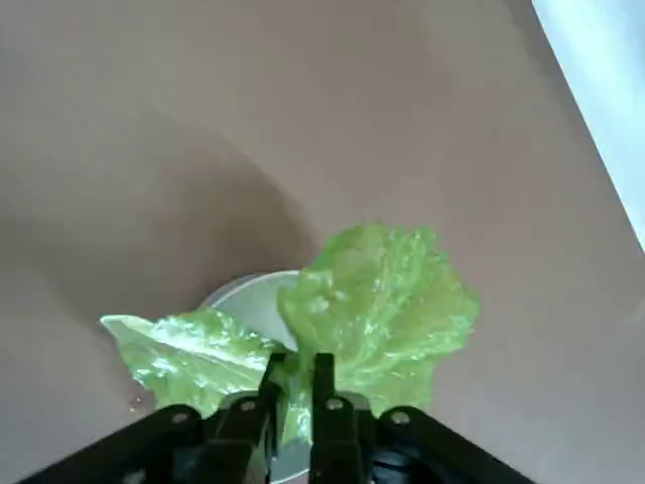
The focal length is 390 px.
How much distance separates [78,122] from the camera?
17.9 cm

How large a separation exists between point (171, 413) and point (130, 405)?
0.128 m

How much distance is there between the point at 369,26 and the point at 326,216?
0.119 meters

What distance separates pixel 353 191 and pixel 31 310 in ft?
0.600

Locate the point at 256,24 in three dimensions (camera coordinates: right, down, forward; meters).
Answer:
(-0.036, -0.119, 0.208)

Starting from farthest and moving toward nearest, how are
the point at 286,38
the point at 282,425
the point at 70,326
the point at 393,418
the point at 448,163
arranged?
the point at 448,163, the point at 286,38, the point at 70,326, the point at 282,425, the point at 393,418

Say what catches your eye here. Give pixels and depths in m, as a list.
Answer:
- lettuce (383, 314): 0.152 m

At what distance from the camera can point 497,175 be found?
1.019ft

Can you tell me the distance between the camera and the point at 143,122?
0.191m

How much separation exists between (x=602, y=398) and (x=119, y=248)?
52.7cm

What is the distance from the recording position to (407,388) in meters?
0.159

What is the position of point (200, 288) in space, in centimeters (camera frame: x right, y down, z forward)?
(-6.9, 2.3, 21.6)

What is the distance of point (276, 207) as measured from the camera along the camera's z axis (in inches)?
9.03

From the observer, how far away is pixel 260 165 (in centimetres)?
22.1

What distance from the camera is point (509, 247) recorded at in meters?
0.331

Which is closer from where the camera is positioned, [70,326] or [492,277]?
[70,326]

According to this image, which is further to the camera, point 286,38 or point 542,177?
point 542,177

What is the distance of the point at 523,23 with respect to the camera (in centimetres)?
29.8
